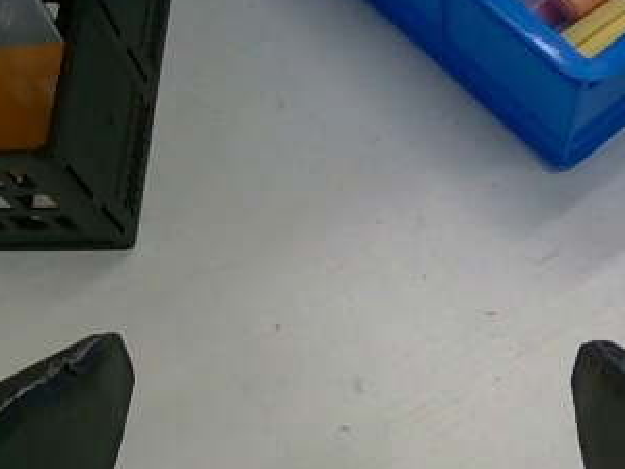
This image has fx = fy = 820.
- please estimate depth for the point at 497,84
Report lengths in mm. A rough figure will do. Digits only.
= 365
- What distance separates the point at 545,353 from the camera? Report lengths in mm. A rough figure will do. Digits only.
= 342
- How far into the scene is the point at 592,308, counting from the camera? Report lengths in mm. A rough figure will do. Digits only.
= 347
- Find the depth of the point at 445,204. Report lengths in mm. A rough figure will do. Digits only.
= 378
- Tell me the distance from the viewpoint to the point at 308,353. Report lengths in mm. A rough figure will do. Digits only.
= 359
